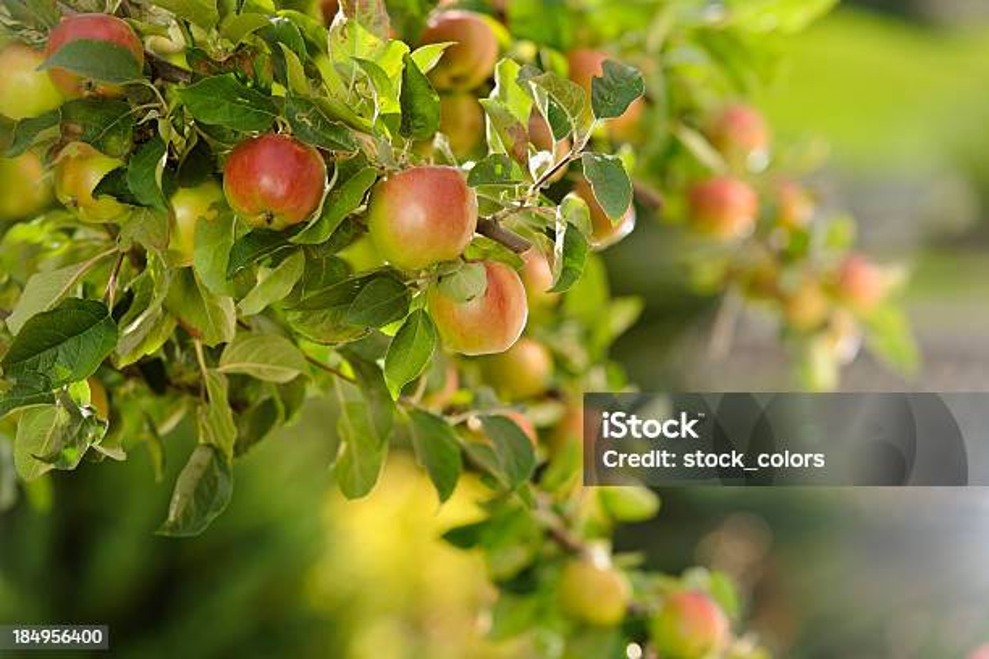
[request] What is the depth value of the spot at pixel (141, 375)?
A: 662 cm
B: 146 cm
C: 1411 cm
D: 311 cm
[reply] B
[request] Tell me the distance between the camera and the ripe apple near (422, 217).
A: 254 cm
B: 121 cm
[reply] B
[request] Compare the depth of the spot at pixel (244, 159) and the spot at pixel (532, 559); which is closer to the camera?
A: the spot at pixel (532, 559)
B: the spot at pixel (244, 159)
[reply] B
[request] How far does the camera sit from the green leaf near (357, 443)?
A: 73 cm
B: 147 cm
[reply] B
